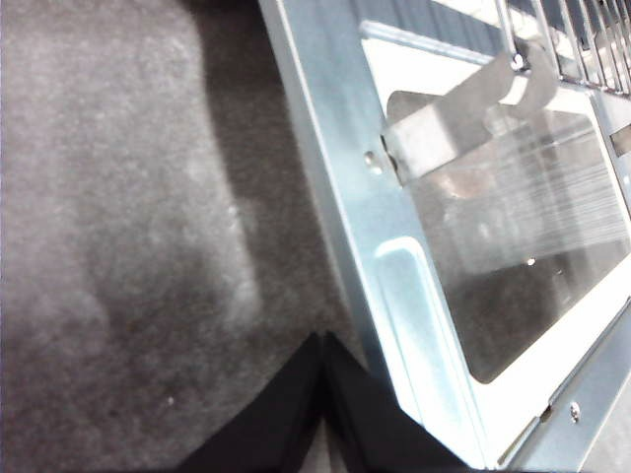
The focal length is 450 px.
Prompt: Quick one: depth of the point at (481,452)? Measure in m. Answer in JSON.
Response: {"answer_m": 0.113}

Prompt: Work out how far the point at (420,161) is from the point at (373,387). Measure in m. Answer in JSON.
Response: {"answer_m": 0.062}

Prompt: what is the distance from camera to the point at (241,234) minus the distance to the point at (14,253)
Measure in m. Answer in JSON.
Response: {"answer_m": 0.041}

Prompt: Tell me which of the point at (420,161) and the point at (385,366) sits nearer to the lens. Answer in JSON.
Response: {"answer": "point at (385,366)"}

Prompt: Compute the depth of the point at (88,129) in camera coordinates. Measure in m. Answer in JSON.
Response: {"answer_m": 0.116}

